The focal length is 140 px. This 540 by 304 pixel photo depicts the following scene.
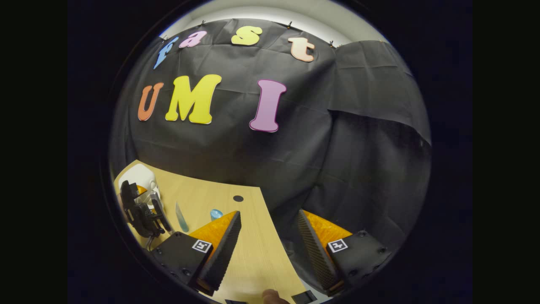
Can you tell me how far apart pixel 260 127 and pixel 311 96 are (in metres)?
0.398

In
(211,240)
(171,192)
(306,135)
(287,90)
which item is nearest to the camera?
(211,240)

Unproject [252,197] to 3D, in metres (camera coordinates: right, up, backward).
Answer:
(-0.073, -0.192, -0.691)

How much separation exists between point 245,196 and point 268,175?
201 millimetres

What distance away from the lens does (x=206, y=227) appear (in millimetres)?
100

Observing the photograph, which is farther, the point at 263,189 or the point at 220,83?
the point at 263,189

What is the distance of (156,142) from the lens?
0.618 metres

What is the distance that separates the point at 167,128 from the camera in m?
0.601

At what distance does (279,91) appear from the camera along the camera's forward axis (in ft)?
2.060

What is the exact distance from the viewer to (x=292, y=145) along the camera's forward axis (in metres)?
0.776

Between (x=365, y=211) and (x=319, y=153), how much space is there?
1.618 feet

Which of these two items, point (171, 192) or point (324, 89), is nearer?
point (171, 192)

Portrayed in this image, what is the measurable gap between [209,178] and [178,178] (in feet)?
0.640

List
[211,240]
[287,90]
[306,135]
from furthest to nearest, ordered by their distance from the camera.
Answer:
1. [306,135]
2. [287,90]
3. [211,240]

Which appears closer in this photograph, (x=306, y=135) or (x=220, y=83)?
(x=220, y=83)

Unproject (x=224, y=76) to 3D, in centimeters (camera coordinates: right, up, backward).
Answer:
(-22.0, 51.0, -54.9)

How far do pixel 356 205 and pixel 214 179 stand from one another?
81.4cm

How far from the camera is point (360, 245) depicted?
5.9 cm

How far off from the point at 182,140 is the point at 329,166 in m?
0.873

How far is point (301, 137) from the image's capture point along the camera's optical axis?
0.779 meters

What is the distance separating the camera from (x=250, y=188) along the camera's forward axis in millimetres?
784

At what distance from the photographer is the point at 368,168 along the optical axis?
0.578m

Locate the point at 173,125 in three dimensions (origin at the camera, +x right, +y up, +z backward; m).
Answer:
(-0.508, 0.241, -0.598)
